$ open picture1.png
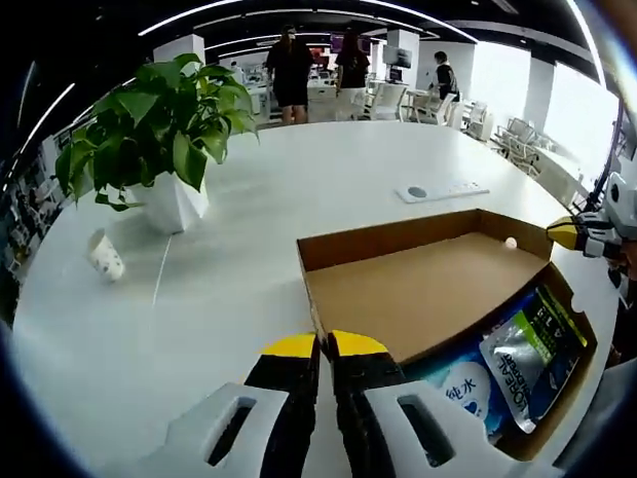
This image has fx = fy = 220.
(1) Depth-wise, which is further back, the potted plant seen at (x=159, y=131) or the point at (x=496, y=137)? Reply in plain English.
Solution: Between the point at (x=496, y=137) and the potted plant seen at (x=159, y=131), the one that lies farther from the camera is the point at (x=496, y=137).
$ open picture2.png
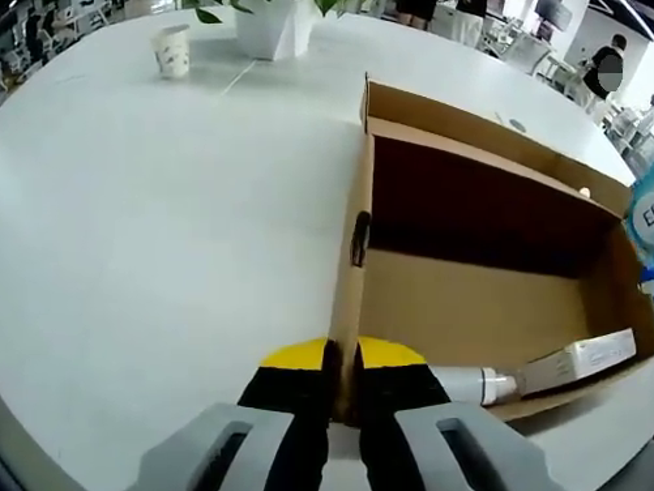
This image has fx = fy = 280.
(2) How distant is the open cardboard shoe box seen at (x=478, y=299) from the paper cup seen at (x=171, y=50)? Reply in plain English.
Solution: The paper cup seen at (x=171, y=50) and the open cardboard shoe box seen at (x=478, y=299) sit about 0.514 m from each other.
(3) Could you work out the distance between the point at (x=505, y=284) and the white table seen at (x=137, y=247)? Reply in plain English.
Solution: distance from the point at (x=505, y=284) to the white table seen at (x=137, y=247) is roughly 0.318 m
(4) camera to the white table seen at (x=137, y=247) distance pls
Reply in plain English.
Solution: The camera is separated from the white table seen at (x=137, y=247) by 0.196 m.
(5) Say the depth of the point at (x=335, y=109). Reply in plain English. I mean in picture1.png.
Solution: The point at (x=335, y=109) has a depth from the camera of 2.478 m.
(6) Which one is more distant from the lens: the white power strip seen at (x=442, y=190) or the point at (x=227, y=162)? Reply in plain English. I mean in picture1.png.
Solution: As for the white power strip seen at (x=442, y=190) and the point at (x=227, y=162), the farther away is the point at (x=227, y=162).
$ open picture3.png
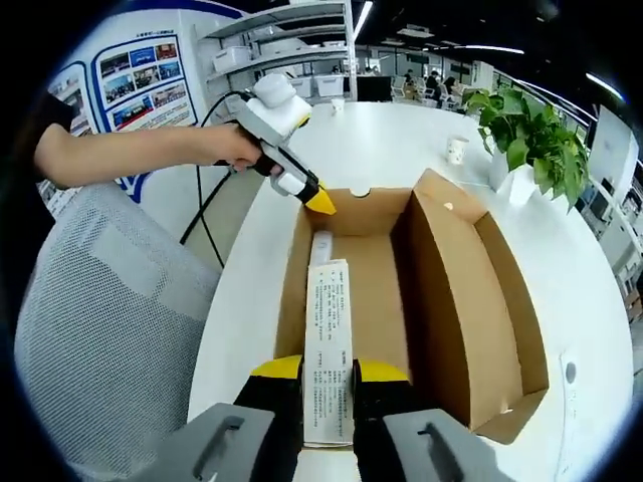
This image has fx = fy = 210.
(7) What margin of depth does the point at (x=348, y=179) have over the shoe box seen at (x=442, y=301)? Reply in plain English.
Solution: The distance from the camera to the point at (x=348, y=179) minus the distance to the shoe box seen at (x=442, y=301) comes out to 0.276 m.
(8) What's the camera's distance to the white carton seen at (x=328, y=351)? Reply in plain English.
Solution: The white carton seen at (x=328, y=351) has a depth from the camera of 0.110 m.
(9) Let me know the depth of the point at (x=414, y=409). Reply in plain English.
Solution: From where the picture was taken, the point at (x=414, y=409) is about 0.060 m away.
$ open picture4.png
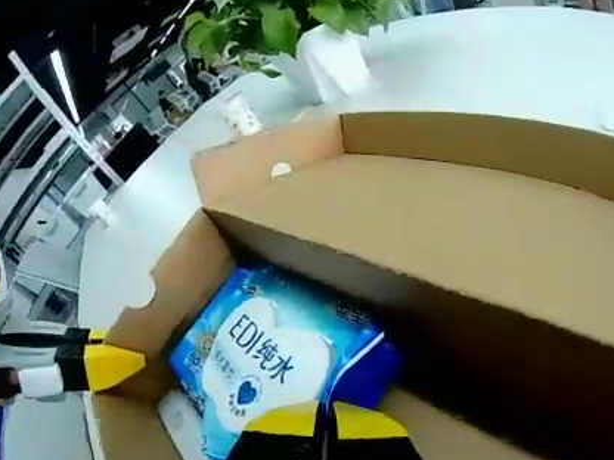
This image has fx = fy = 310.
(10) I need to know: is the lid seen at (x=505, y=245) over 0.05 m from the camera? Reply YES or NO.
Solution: YES
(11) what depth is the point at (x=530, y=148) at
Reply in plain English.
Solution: The camera sees the point at (x=530, y=148) at a depth of 0.165 m.
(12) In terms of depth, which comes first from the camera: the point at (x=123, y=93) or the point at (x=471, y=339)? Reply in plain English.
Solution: Depth-wise, of the point at (x=123, y=93) and the point at (x=471, y=339), the nearer is the point at (x=471, y=339).
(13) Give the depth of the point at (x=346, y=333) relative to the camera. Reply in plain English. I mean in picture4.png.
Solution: From where the picture was taken, the point at (x=346, y=333) is about 0.135 m away.
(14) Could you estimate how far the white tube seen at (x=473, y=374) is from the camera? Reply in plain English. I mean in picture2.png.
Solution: The white tube seen at (x=473, y=374) appears at a camera distance of 0.138 m.
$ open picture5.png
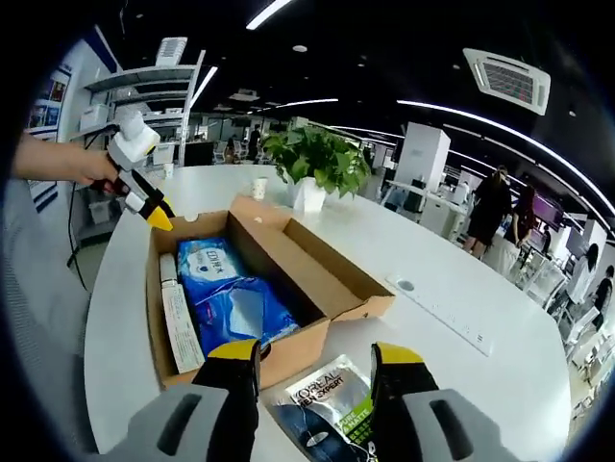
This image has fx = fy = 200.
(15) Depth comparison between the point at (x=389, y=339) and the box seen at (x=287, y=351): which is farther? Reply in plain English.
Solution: Seen from the camera, of the point at (x=389, y=339) and the box seen at (x=287, y=351) the further one is the point at (x=389, y=339).
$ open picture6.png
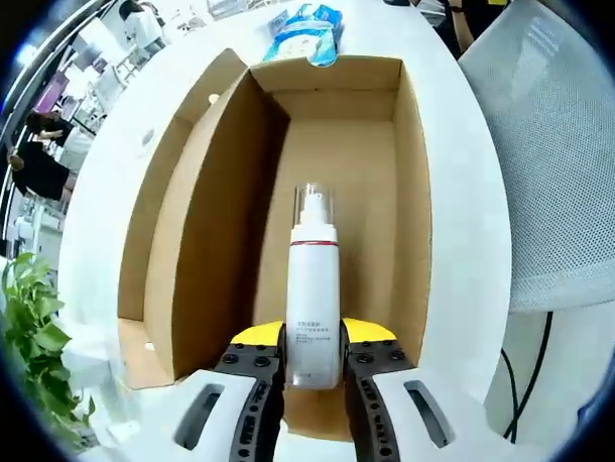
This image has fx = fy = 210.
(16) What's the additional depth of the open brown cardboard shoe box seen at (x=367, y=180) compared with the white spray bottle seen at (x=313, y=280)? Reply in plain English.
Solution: The distance from the camera to the open brown cardboard shoe box seen at (x=367, y=180) minus the distance to the white spray bottle seen at (x=313, y=280) comes out to 0.100 m.
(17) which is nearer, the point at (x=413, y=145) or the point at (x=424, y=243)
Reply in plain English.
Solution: In the depth comparison of the point at (x=413, y=145) and the point at (x=424, y=243), the closer one is the point at (x=424, y=243).
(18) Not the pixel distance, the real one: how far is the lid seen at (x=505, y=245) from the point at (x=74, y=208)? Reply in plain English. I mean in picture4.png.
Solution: Going straight from the lid seen at (x=505, y=245) to the point at (x=74, y=208) covers 2.341 m.
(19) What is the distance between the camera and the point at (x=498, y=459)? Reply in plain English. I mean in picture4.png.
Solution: The distance between the lens and the point at (x=498, y=459) is 0.095 m.
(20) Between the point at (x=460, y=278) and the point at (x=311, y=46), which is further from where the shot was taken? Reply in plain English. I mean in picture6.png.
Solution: Between the point at (x=311, y=46) and the point at (x=460, y=278), the one lying at greater depth is the point at (x=311, y=46).
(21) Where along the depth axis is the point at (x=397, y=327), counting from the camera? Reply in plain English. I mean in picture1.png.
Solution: The distance from the camera to the point at (x=397, y=327) comes out to 0.154 m.
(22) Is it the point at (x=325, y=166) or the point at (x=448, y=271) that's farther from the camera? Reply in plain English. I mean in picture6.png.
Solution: Between the point at (x=325, y=166) and the point at (x=448, y=271), the one lying at greater depth is the point at (x=325, y=166).
